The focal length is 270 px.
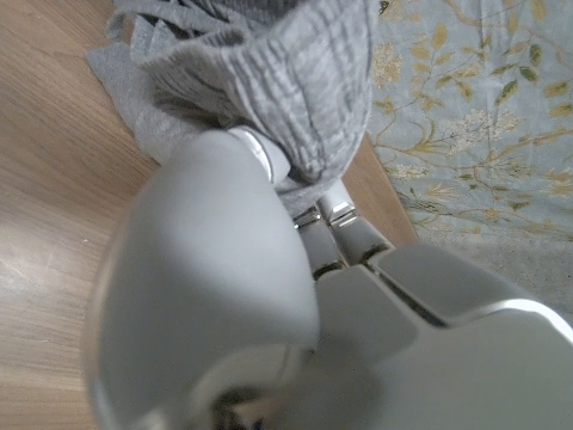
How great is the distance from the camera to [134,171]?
11.34 inches

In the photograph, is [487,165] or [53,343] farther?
[487,165]

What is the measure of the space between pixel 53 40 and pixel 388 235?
856 millimetres

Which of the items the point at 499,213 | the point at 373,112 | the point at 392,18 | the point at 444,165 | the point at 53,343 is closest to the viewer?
the point at 53,343

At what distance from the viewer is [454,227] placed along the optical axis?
987 mm

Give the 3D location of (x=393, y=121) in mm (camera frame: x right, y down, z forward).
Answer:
(249, -203, 660)

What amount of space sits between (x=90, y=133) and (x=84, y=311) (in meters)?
0.17

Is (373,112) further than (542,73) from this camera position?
Yes

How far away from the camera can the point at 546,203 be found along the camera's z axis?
731 mm

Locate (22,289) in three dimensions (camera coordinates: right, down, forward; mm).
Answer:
(-243, 63, 222)

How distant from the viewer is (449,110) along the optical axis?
0.59 metres

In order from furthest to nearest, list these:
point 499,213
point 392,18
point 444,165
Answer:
point 499,213 > point 444,165 > point 392,18

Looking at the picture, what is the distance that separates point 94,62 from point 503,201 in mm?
939

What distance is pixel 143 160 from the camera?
0.30 meters

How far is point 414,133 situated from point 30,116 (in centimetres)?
70.4

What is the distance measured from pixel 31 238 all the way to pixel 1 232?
0.067ft

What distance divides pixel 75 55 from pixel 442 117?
2.121 feet

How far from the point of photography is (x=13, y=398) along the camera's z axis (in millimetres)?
219

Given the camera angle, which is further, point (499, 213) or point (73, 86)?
point (499, 213)

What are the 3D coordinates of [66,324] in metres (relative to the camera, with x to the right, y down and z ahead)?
(-0.223, 0.102, 0.248)

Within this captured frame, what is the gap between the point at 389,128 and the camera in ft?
2.24

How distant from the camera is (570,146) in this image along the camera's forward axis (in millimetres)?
570

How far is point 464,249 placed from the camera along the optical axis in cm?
100.3
